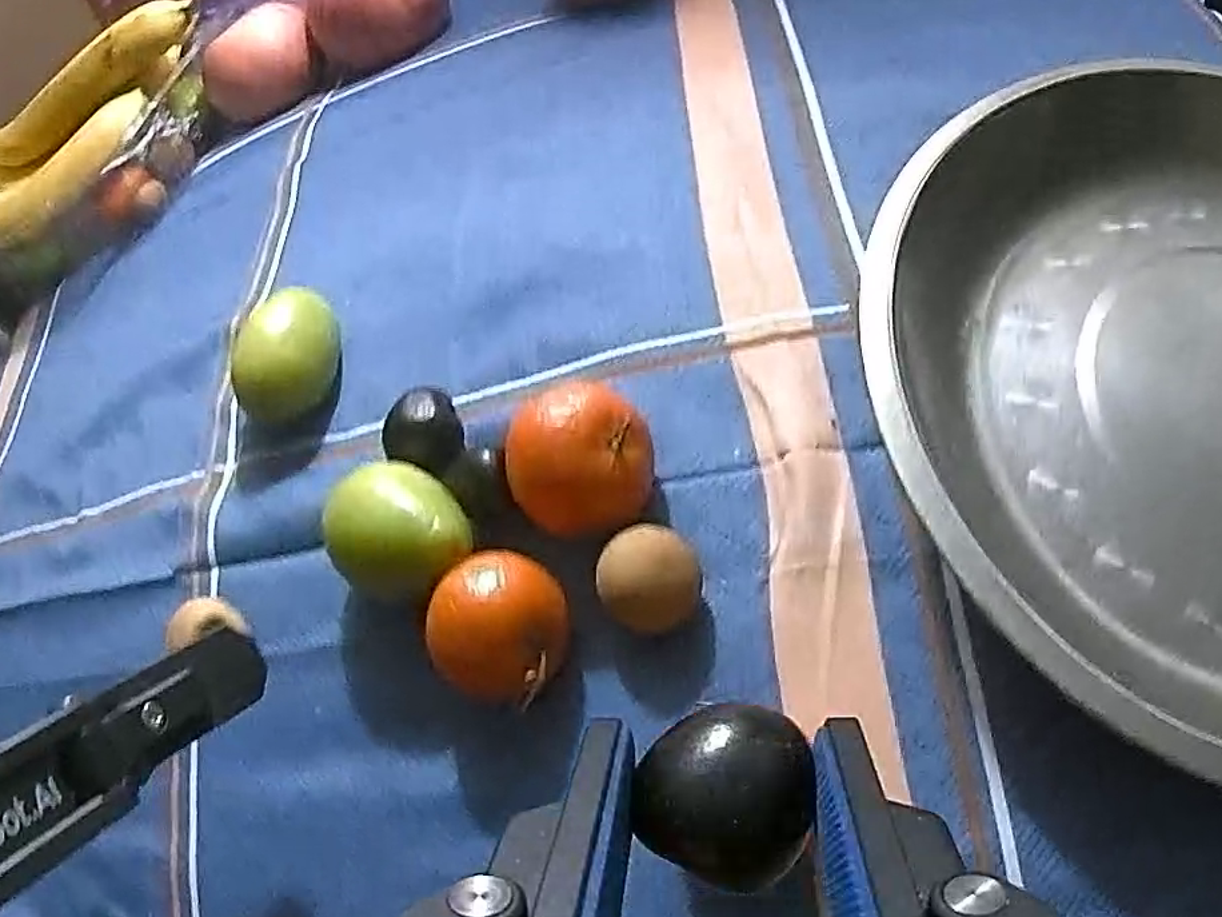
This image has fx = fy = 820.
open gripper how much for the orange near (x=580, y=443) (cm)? It measures about 3.8 centimeters.
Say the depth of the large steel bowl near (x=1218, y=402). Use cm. Around 20.0 centimeters.
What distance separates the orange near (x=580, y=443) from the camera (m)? Maybe 0.199 meters.
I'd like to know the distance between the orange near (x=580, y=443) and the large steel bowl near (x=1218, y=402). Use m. Just about 0.177 meters.
